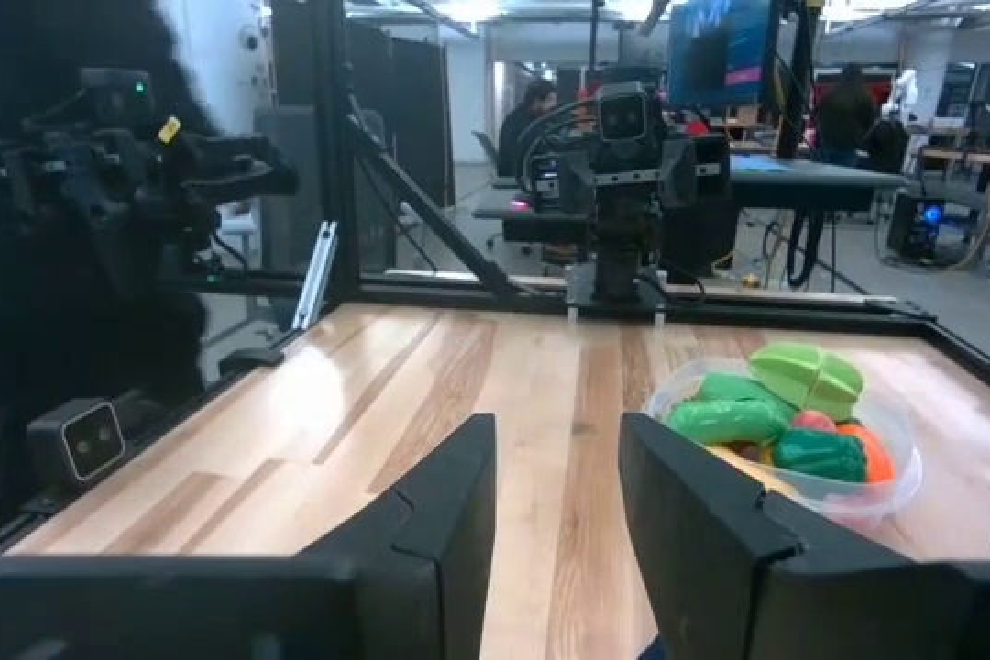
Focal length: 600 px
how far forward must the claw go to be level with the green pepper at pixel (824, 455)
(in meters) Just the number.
0.220

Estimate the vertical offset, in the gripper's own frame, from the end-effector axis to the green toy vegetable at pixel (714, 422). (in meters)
down by 0.134

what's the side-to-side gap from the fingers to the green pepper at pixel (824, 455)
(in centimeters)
right by 18.6

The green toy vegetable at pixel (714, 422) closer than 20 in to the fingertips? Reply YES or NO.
YES

